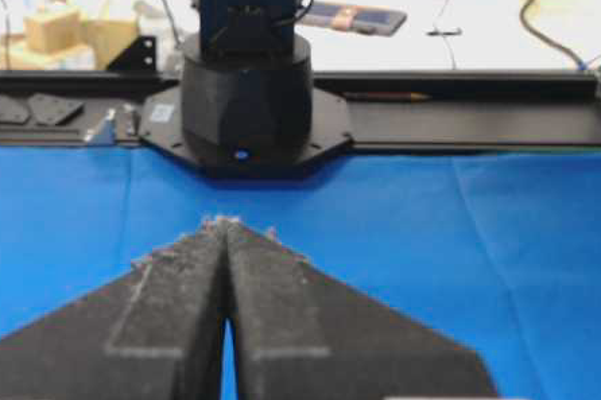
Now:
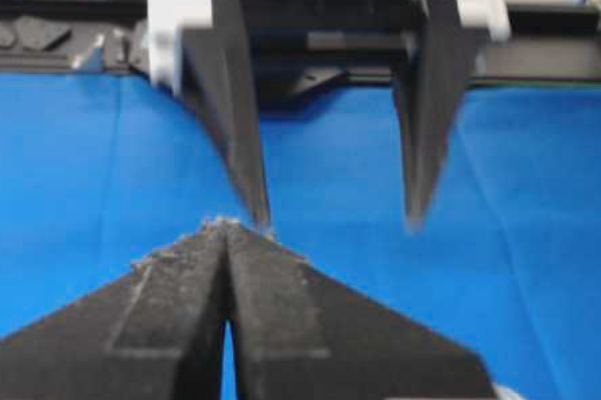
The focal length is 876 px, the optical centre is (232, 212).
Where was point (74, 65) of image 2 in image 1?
[86, 138]
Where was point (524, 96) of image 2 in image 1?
[525, 161]
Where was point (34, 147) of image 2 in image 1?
[47, 217]
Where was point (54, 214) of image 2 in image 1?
[66, 281]
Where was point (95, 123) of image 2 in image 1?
[106, 193]
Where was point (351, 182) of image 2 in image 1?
[357, 246]
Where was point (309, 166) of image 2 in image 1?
[315, 231]
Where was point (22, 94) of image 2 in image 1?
[35, 167]
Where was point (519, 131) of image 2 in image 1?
[521, 194]
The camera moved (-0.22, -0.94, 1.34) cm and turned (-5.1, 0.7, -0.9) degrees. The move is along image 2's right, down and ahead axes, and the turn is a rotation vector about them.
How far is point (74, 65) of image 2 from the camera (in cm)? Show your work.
Match in image 1: (86, 138)
Lens distortion: small
Without the rotation = (86, 138) rotated by (5.1, -0.7, 0.9) degrees = (75, 56)
Disparity in y = 56 - 65 = -9 px, too small to triangulate
Depth ≈ 80.6 cm
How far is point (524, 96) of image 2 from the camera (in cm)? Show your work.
Match in image 1: (525, 161)
Lens distortion: small
Without the rotation = (525, 161) rotated by (5.1, -0.7, 0.9) degrees = (517, 87)
Disparity in y = 87 - 96 = -9 px, too small to triangulate
Depth ≈ 79.0 cm
